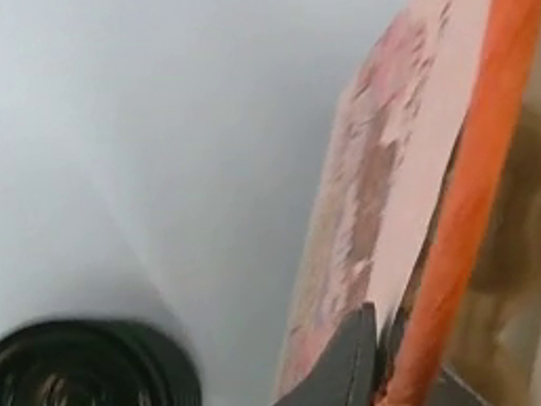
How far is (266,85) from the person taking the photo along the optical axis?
467 mm

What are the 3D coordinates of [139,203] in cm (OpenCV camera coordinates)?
(-7.1, 0.0, 47.2)

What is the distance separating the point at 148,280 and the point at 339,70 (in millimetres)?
157

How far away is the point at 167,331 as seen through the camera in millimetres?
458

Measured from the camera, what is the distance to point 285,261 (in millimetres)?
451

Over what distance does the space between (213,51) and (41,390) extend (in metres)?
0.204

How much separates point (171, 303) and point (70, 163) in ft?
0.326

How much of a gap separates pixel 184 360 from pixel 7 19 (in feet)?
0.744

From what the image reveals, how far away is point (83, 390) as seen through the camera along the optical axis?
1.264 ft

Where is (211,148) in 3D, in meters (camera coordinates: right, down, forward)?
(-0.031, -0.031, 0.468)

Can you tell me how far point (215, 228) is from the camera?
0.461 metres

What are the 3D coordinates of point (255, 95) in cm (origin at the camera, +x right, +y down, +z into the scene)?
(-0.7, -6.0, 46.8)

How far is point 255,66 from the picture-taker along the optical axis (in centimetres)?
47.0

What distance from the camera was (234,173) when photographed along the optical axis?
46.3 cm

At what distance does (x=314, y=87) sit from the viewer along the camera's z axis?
462 mm

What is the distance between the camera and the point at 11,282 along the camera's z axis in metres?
0.479
